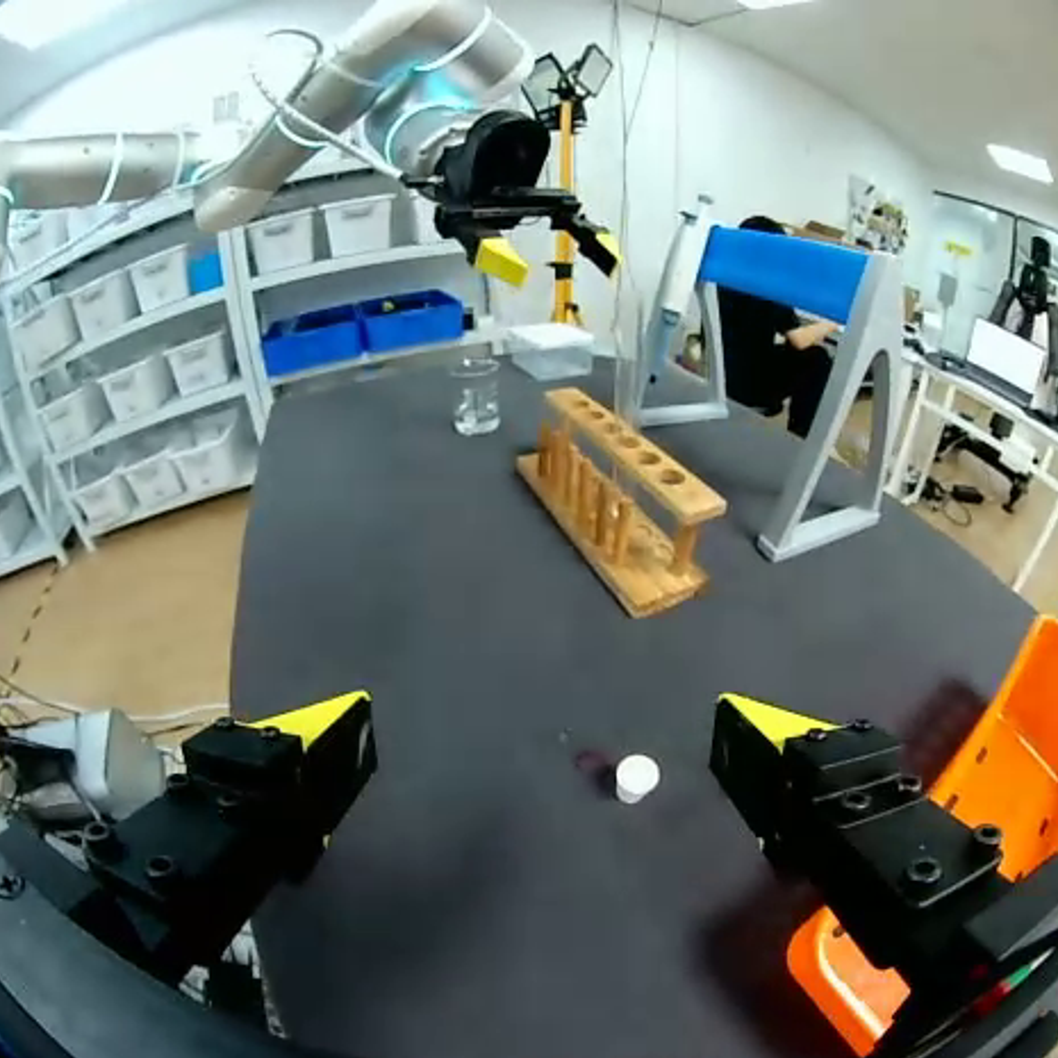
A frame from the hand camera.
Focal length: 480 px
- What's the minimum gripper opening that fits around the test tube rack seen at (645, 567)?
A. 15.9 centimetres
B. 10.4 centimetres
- B
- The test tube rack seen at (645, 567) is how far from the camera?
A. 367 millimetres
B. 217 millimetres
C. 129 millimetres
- A
